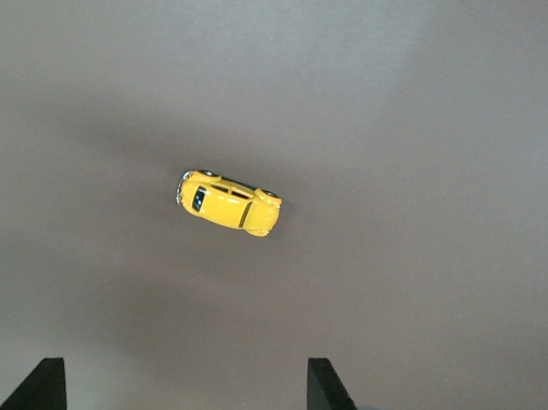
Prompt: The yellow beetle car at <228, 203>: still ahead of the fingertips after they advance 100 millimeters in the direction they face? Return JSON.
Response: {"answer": true}

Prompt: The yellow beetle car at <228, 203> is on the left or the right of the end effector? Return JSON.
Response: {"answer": "right"}

